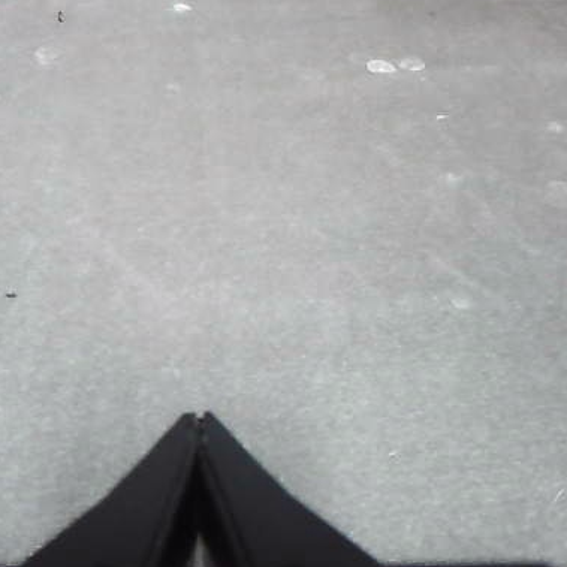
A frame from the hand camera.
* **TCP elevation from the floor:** 3 inches
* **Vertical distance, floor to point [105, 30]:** 0 inches
